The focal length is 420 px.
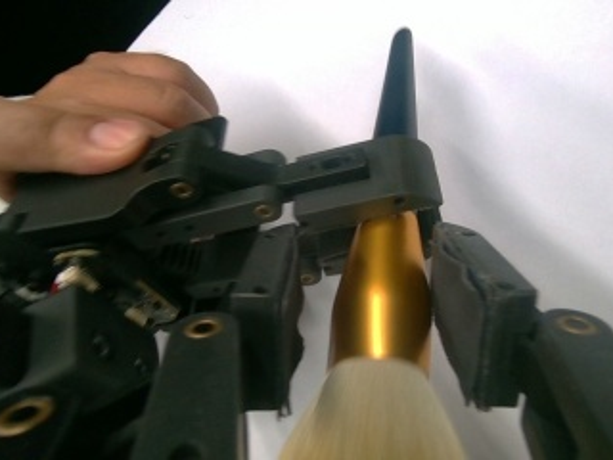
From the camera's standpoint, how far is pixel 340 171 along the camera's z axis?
0.303 feet

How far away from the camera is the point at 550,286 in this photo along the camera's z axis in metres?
0.129

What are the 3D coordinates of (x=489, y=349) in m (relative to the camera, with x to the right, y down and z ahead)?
(0.031, 0.020, 0.068)

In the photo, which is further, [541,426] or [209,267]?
[209,267]

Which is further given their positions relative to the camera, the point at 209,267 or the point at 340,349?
the point at 209,267

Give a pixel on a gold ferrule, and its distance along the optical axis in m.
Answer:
(382, 278), 0.086 m

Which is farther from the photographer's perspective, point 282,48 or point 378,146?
point 282,48

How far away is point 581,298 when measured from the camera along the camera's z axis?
12.3 centimetres

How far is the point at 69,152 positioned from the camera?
0.119 m

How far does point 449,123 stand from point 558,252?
72 millimetres

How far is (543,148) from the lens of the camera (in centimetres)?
14.8

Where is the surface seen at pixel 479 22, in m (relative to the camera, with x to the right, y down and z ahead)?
(0.080, -0.096, 0.186)

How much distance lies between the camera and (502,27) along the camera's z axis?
178 millimetres

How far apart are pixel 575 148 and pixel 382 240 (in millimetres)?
98

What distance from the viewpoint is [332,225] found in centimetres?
9.6

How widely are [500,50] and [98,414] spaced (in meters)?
0.191

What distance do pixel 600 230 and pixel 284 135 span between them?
159 mm

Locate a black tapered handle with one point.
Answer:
[399,79]

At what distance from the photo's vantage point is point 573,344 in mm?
60
